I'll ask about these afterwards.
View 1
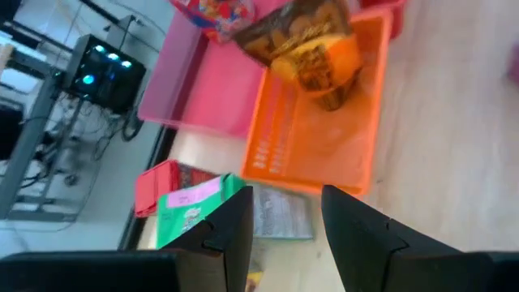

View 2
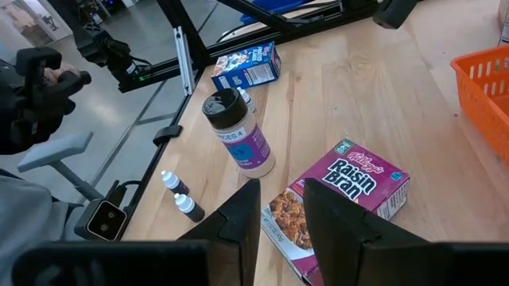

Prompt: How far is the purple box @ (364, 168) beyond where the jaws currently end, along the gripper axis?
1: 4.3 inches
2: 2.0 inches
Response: 1: 4.3 inches

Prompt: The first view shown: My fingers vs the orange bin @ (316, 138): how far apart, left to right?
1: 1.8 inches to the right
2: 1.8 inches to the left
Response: 1: 1.8 inches to the right

